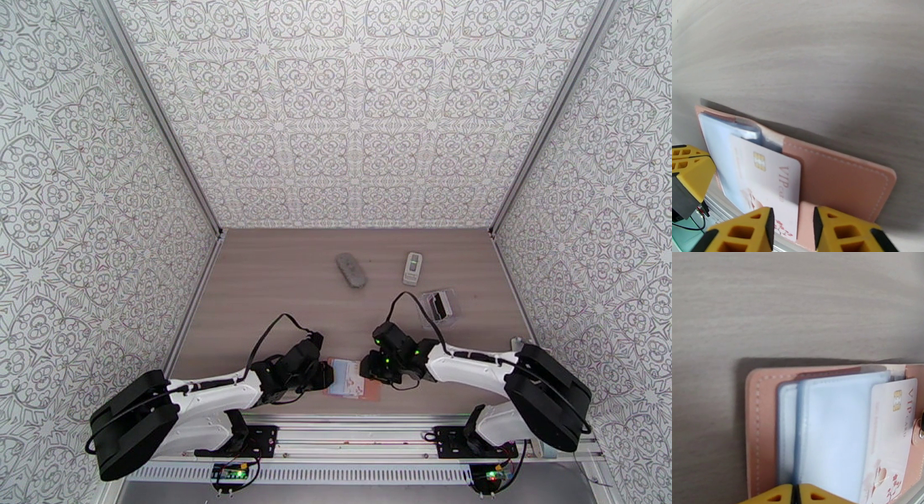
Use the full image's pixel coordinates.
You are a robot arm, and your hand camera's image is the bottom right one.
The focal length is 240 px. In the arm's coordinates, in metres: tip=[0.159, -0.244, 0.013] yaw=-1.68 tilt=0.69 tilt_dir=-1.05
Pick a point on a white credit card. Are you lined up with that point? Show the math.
White credit card: pixel (888, 441)
Spot straight below the gripper: (783, 488)
Offset right in the picture ~ 0.065 m
Offset up in the picture ~ 0.010 m
Picture right, in the arm's axes = (cos(yaw), sin(yaw)) = (cos(-1.68), sin(-1.68)) = (-0.109, -0.994)
Picture up, in the arm's axes = (-sin(yaw), cos(yaw)) = (0.994, -0.109)
Move = offset right * picture right + offset up * picture up = 0.065 * (-0.109, -0.994) + 0.010 * (0.994, -0.109) = (0.003, -0.066) m
Target = tip + move = (0.159, -0.244) + (0.003, -0.066) = (0.162, -0.310) m
Distance to move = sqrt(0.003**2 + (-0.066)**2) = 0.066 m
Lined up (within 0.02 m)? 0.066 >= 0.02, so no
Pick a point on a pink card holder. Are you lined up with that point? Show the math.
Pink card holder: pixel (760, 441)
Spot straight below the gripper: (783, 488)
Offset right in the picture ~ -0.013 m
Offset up in the picture ~ 0.028 m
Picture right, in the arm's axes = (cos(yaw), sin(yaw)) = (cos(-1.68), sin(-1.68)) = (-0.109, -0.994)
Picture up, in the arm's axes = (-sin(yaw), cos(yaw)) = (0.994, -0.109)
Move = offset right * picture right + offset up * picture up = -0.013 * (-0.109, -0.994) + 0.028 * (0.994, -0.109) = (0.029, 0.010) m
Target = tip + move = (0.159, -0.244) + (0.029, 0.010) = (0.188, -0.234) m
Distance to move = sqrt(0.029**2 + 0.010**2) = 0.031 m
Lined up (within 0.02 m)? 0.031 >= 0.02, so no
